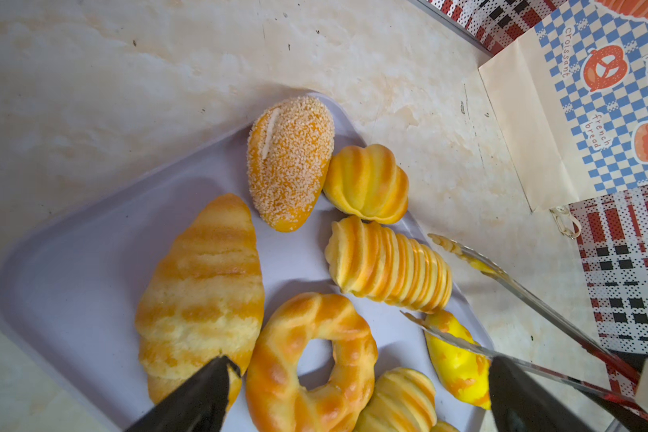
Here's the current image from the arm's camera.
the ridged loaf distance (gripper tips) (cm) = 14.7
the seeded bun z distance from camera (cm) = 19.7
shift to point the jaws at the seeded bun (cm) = left: 4.9, up: 3.5
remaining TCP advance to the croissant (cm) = 5.6
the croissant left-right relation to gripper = left
